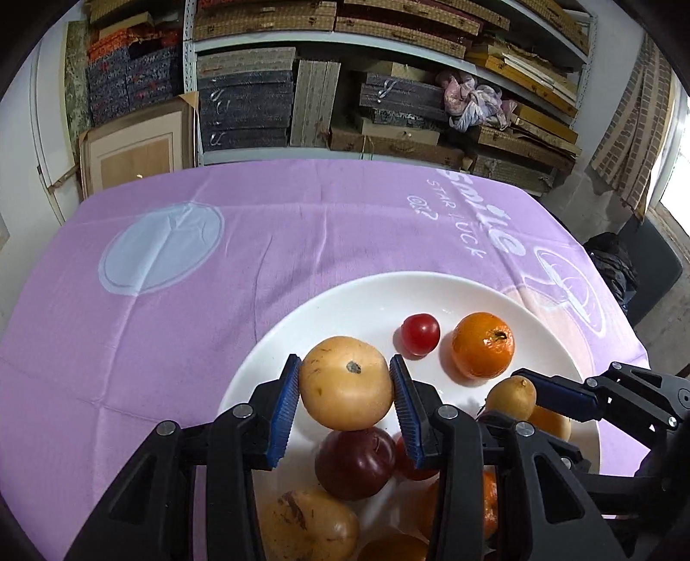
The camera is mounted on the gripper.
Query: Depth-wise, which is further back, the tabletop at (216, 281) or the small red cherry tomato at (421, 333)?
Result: tabletop
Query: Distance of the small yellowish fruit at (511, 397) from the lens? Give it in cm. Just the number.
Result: 10.0
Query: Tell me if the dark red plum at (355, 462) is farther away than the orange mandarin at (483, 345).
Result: No.
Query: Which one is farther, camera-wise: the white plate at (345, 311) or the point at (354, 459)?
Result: white plate at (345, 311)
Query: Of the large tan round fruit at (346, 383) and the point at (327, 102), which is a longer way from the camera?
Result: point at (327, 102)
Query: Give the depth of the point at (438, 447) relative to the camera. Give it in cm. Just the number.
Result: 6.5
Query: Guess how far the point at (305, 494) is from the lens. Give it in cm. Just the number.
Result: 9.2
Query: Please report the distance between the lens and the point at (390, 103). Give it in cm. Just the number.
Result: 87.0
